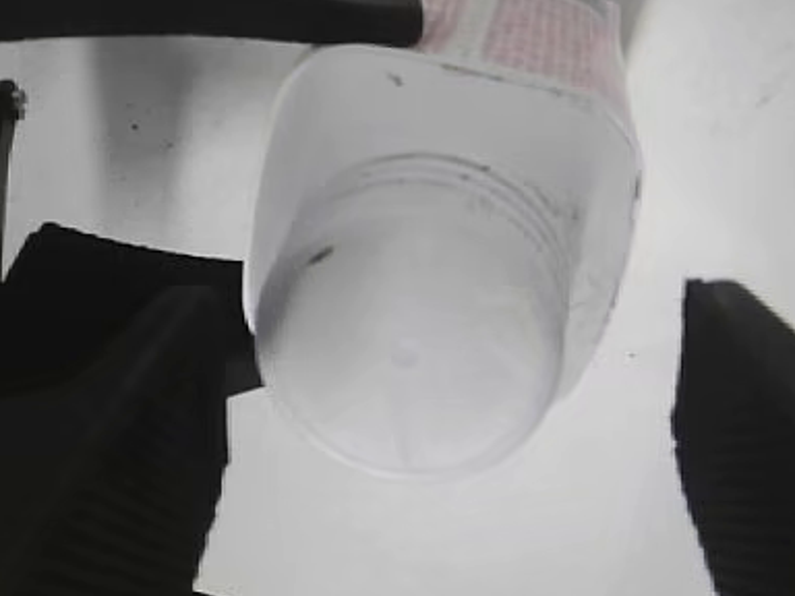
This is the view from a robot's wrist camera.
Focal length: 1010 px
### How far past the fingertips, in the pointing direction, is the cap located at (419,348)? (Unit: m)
0.005 m more.

